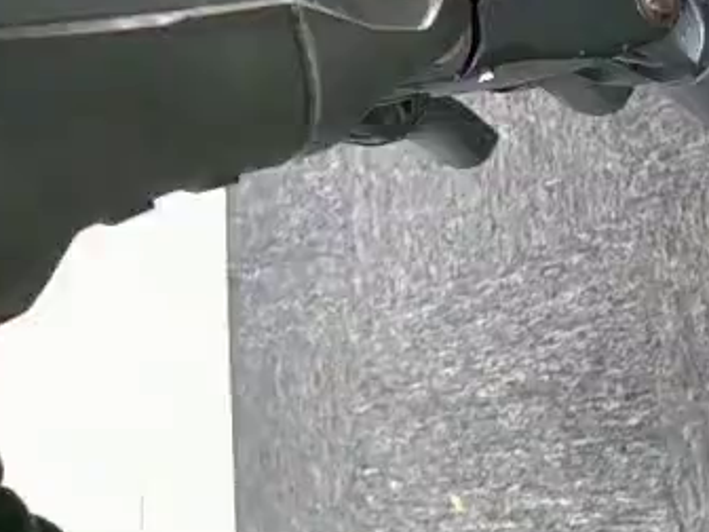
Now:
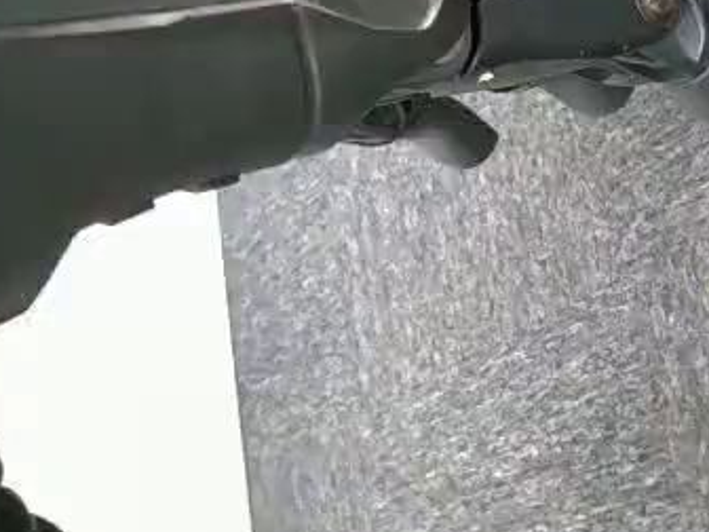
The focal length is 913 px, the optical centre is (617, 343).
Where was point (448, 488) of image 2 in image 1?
[431, 402]
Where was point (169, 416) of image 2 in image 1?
[157, 296]
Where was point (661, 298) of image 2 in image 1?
[665, 240]
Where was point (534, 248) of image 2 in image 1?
[543, 172]
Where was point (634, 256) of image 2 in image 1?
[643, 194]
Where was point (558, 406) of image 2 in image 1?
[549, 335]
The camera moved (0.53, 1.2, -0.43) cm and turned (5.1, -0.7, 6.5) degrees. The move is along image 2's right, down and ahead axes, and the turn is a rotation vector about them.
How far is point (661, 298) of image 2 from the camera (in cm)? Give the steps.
Same point in image 1: (665, 240)
Lens distortion: small
With the camera's turn undone = (665, 240) rotated by (-5.1, 0.7, -6.5) degrees = (669, 316)
Parallax in y = 316 − 298 = 18 px
Pixels from centre = 316 − 343 = -27 px
Depth = (focal length × move down − pixels from centre × move ahead) ÷ parallax = (913 × 1.2 − (-27) × (-0.43)) ÷ 18 = (1095.6 − 11.61) ÷ 18 = 1083.99 ÷ 18 = 60.2 cm
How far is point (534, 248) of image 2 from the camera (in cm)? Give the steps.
Same point in image 1: (543, 172)
Lens distortion: small
With the camera's turn undone = (543, 172) rotated by (-5.1, 0.7, -6.5) degrees = (541, 264)
Parallax in y = 264 − 248 = 16 px
Pixels from centre = 264 − 343 = -79 px
Depth = (focal length × move down − pixels from centre × move ahead) ÷ parallax = (913 × 1.2 − (-79) × (-0.43)) ÷ 16 = (1095.6 − 33.97) ÷ 16 = 1061.63 ÷ 16 = 66.4 cm
